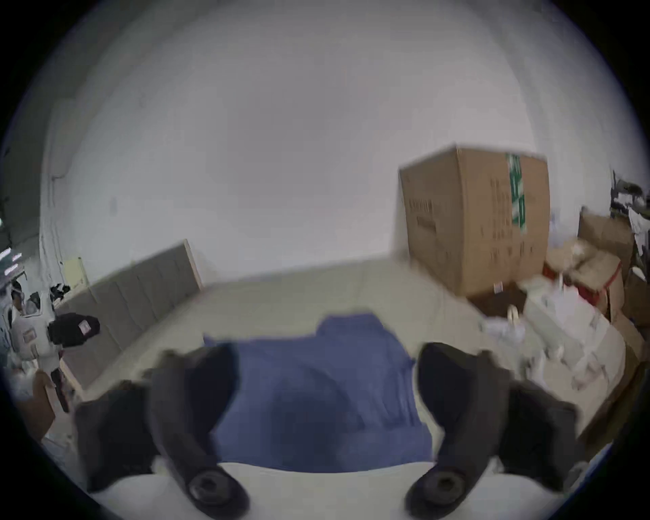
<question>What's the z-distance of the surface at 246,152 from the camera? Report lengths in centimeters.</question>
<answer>It's roughly 100.9 centimeters from the lens.</answer>
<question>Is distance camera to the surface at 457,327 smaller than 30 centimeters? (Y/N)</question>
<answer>N</answer>
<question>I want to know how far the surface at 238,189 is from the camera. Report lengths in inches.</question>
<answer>Maybe 42.8 inches.</answer>
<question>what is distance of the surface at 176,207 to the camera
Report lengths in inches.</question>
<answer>The surface at 176,207 sits about 45.0 inches away.</answer>
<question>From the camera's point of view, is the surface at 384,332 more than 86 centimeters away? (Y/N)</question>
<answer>N</answer>
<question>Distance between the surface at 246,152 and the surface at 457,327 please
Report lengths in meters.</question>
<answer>Just about 1.346 meters.</answer>
